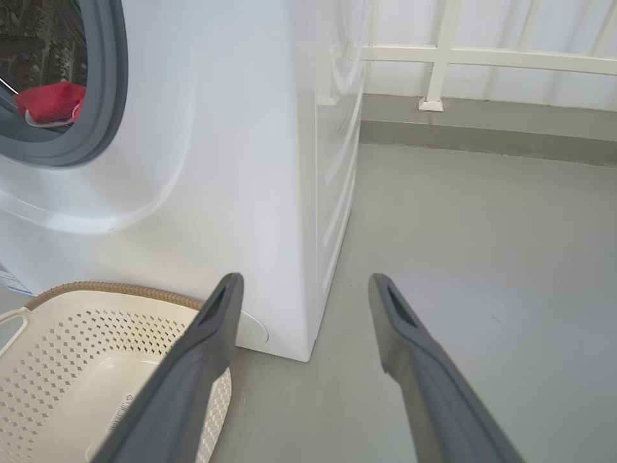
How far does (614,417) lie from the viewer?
15.89 inches

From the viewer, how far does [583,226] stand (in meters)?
0.711

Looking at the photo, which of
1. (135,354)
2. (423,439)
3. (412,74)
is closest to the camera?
(423,439)

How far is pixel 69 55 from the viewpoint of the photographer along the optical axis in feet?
1.896

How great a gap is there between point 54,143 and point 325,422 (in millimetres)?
461

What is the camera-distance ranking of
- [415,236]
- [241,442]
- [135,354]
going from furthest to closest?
[415,236]
[135,354]
[241,442]

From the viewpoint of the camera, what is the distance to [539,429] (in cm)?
39.8

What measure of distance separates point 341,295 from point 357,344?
0.102 metres

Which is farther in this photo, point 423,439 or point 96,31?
point 96,31

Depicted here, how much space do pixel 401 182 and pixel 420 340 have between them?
0.838m

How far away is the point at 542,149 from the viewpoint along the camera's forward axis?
936mm

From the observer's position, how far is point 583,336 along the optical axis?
501 mm

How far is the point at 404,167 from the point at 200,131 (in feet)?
2.567

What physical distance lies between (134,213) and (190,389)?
0.329 meters

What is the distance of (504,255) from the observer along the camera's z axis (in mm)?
649

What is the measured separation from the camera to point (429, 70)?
3.600 feet

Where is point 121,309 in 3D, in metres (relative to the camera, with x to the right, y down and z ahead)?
(-0.269, 0.112, 0.430)

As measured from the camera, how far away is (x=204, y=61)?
0.212 meters

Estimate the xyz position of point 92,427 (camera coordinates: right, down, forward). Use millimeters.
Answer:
(-302, 273, 398)

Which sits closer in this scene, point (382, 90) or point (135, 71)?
point (135, 71)

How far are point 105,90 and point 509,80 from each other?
122.5 cm

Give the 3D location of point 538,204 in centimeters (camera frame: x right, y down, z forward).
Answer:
(55.4, -6.5, 78.1)

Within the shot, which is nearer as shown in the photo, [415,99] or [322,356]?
[322,356]
